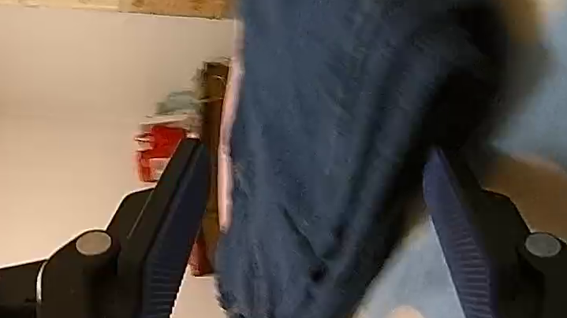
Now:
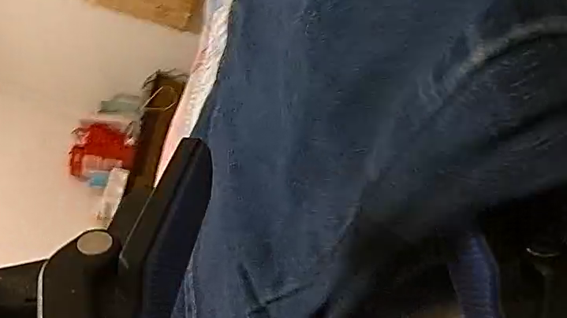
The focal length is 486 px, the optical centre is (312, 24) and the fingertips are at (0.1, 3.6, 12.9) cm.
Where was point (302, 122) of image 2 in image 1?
[295, 82]
